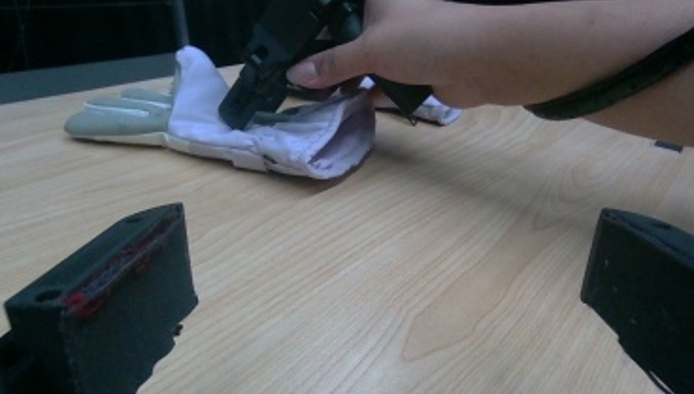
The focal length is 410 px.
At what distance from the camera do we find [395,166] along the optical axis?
31.0cm

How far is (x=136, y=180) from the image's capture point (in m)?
0.281

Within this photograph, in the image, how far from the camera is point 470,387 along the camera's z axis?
148 mm

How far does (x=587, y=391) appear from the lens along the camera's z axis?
147 mm

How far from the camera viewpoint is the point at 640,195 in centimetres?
28.0

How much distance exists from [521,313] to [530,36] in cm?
13.9

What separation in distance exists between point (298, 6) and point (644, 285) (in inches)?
9.26

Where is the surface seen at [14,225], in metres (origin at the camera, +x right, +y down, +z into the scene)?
(-0.188, 0.016, 0.230)

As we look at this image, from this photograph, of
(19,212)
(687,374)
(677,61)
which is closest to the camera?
(687,374)

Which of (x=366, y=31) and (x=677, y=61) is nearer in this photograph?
(x=677, y=61)

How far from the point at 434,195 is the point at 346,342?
0.137 m

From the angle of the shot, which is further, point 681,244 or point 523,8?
point 523,8

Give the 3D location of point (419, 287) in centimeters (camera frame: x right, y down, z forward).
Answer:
(3.5, 4.3, 19.5)

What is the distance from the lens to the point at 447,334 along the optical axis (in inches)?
6.67

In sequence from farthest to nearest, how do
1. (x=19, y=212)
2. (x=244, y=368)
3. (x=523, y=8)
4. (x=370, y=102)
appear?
1. (x=370, y=102)
2. (x=19, y=212)
3. (x=523, y=8)
4. (x=244, y=368)

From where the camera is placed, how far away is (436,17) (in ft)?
0.766

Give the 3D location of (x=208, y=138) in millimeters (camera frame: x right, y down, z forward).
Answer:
(-100, -42, 297)

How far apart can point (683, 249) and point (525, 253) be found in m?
0.157

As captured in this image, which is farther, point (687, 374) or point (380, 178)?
point (380, 178)

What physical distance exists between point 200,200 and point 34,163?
5.74 inches

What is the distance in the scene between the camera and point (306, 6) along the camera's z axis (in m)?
0.249

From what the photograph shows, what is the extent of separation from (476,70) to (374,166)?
0.106 m

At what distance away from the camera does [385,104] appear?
1.052 feet
